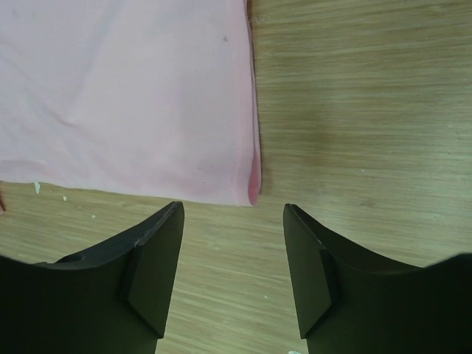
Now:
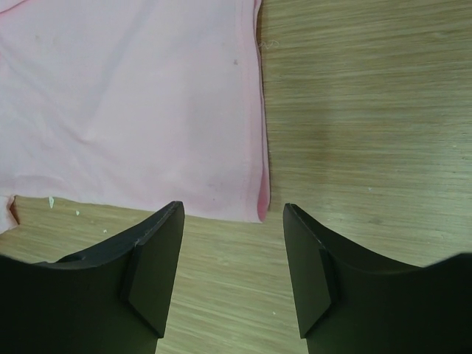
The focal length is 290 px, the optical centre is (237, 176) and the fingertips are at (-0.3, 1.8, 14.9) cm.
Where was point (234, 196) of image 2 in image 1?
[224, 179]
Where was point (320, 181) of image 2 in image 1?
[312, 163]
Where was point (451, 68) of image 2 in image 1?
[449, 44]
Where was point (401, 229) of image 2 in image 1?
[394, 212]
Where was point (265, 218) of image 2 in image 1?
[256, 202]
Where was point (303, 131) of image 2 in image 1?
[295, 112]
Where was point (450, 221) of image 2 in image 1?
[443, 203]
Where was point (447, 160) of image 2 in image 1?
[442, 141]
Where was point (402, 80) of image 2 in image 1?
[398, 57]
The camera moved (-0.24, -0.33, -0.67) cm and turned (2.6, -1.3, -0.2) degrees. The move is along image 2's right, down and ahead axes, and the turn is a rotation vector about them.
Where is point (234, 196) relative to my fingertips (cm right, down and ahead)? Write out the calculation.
In image 1: (224, 179)
Lens distortion: small
Without the rotation = (224, 179) rotated by (-2.6, 1.3, 0.2) degrees = (231, 192)
Shift in y = 192 - 196 = -4 px, too small to triangulate
Depth by eye ≈ 25.2 cm
Right of the camera = (x - centre x) × depth / focal length = (234 - 237) × 25.2 / 290 = -0.3 cm
Down from the camera = (y - centre y) × depth / focal length = (196 - 176) × 25.2 / 290 = 1.7 cm
From the fingertips = (right, down, depth) - fingertips = (-0.3, 1.7, 25.2) - (-0.3, 1.8, 14.9) = (0.0, -0.1, 10.3) cm
If I closed now, would that point be between the fingertips? no
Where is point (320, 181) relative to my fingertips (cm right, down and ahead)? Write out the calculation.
In image 1: (312, 163)
Lens distortion: small
Without the rotation = (312, 163) rotated by (-2.6, 1.3, 0.2) degrees = (319, 176)
Shift in y = 176 - 181 = -5 px, too small to triangulate
Depth by eye ≈ 22.2 cm
Right of the camera = (x - centre x) × depth / focal length = (320 - 237) × 22.2 / 290 = 6.4 cm
Down from the camera = (y - centre y) × depth / focal length = (181 - 176) × 22.2 / 290 = 0.4 cm
From the fingertips = (right, down, depth) - fingertips = (6.4, 0.4, 22.2) - (-0.3, 1.8, 14.9) = (6.7, -1.4, 7.3) cm
If I closed now, would that point be between the fingertips? no
